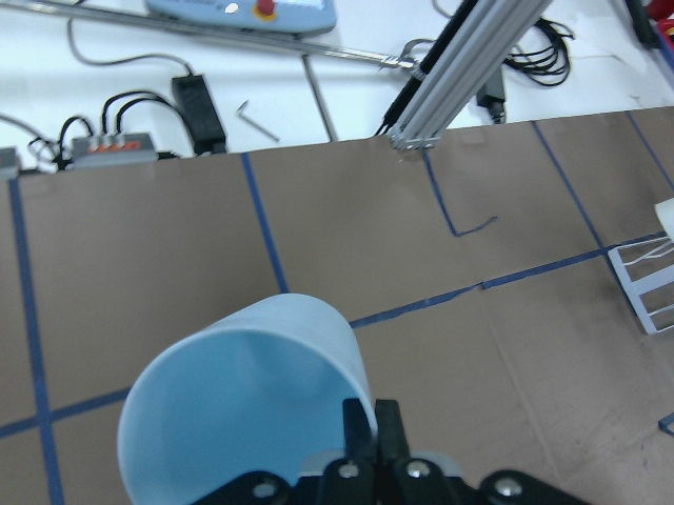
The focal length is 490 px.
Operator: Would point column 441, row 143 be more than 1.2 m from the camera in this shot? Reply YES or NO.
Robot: NO
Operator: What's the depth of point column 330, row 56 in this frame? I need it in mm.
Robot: 792 mm.
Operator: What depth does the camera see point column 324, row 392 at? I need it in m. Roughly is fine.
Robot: About 0.22 m.
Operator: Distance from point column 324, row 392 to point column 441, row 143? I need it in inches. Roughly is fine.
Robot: Somewhere around 22 in.
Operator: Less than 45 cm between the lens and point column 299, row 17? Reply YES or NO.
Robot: NO
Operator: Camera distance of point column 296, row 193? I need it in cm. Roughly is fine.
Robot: The camera is 59 cm from point column 296, row 193.
